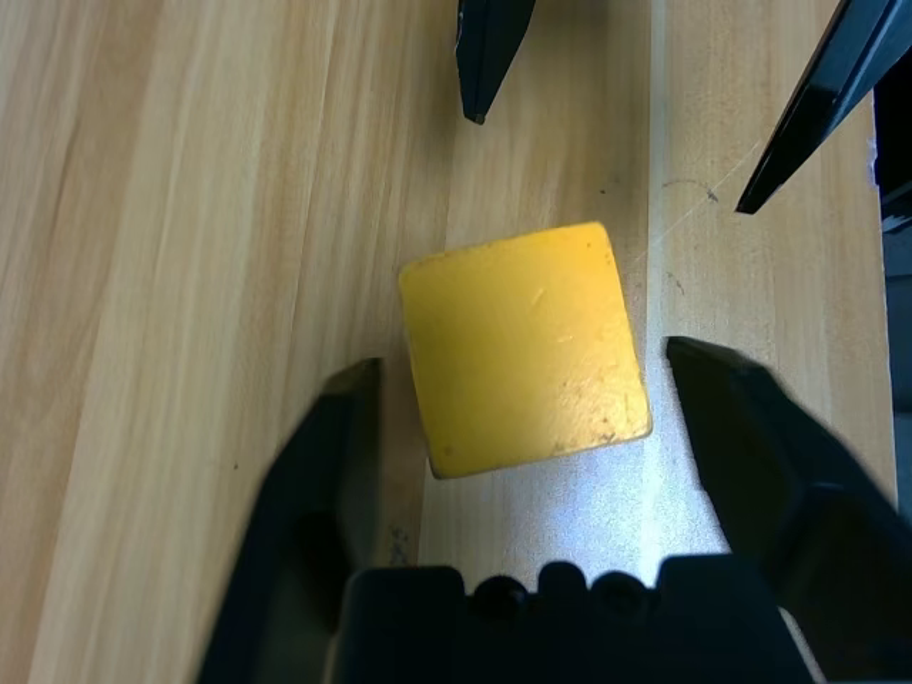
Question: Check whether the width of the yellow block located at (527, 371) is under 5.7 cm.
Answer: Yes

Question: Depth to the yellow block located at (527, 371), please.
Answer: That's 11.0 cm.

